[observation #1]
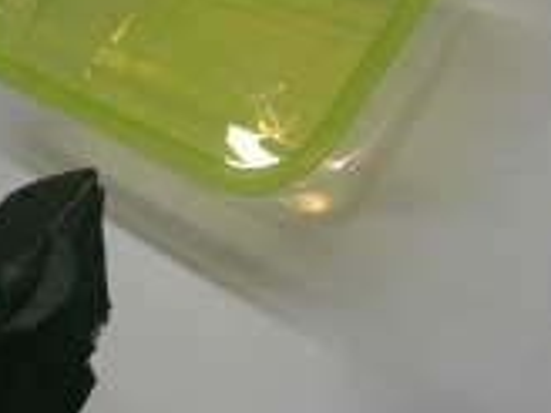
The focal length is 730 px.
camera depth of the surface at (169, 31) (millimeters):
263
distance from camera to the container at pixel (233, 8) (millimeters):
259
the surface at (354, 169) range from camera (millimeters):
216
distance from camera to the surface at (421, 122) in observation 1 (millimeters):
215
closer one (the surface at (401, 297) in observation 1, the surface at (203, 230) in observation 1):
surface at (401, 297) in observation 1
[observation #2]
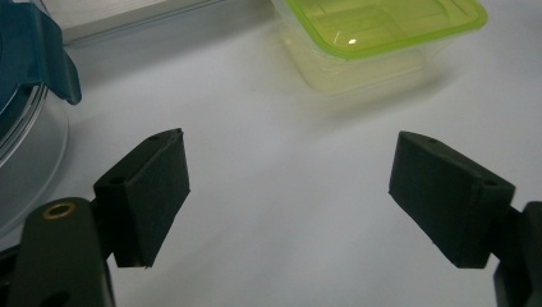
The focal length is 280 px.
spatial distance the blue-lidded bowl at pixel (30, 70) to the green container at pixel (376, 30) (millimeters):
257
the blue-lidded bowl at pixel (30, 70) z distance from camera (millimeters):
109
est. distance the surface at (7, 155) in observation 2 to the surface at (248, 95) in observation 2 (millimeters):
138
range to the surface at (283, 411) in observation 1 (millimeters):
192
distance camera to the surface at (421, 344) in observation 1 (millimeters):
187
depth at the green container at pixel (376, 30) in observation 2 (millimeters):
257
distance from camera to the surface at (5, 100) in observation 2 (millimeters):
102
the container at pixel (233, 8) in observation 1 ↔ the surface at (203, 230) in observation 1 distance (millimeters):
85
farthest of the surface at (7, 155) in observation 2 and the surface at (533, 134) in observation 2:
surface at (533, 134) in observation 2
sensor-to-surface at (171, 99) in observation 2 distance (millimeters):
193
